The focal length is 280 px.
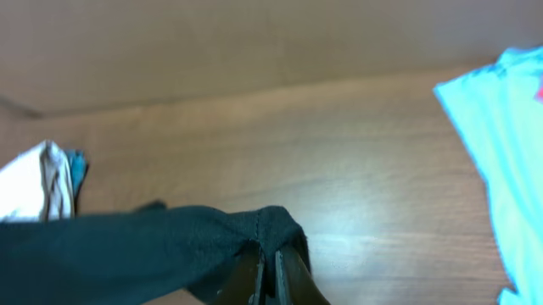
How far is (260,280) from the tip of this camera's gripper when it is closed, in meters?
0.031

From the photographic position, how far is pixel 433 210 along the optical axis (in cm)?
50.6

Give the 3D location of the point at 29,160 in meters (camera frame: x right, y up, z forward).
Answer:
(-0.591, -0.022, 0.672)

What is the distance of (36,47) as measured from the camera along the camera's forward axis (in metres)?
0.613

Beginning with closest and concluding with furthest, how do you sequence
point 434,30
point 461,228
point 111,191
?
1. point 461,228
2. point 434,30
3. point 111,191

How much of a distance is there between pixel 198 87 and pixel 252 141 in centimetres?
21.9

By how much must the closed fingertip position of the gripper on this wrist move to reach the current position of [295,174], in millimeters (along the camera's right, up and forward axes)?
(58, -15, 507)

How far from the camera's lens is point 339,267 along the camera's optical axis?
504mm

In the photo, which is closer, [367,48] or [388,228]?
[388,228]

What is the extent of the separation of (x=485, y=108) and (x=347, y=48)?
30.3 cm

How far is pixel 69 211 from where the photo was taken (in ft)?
2.177

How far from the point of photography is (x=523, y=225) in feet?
1.504

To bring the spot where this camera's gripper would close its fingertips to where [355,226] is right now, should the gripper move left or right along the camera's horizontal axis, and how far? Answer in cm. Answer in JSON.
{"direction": "right", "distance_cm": 16.6}

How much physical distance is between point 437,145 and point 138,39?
2.165ft

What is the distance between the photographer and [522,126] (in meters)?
0.502

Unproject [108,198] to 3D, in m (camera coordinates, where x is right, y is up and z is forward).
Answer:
(-0.408, -0.120, 0.694)

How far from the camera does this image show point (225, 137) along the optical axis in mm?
687

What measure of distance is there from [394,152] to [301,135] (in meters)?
0.200

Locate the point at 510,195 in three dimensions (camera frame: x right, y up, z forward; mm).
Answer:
(422, -77, 476)

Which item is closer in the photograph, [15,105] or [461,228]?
[461,228]

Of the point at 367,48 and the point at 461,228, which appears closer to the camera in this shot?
the point at 461,228

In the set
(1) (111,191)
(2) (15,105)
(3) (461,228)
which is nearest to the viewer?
(3) (461,228)

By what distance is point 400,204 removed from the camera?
52.4cm

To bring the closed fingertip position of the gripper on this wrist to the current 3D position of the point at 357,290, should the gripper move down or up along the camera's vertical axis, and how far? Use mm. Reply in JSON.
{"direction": "down", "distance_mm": 210}

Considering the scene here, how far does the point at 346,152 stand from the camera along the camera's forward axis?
595mm

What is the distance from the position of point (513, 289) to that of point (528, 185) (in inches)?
6.91

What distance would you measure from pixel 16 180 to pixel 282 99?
68.9cm
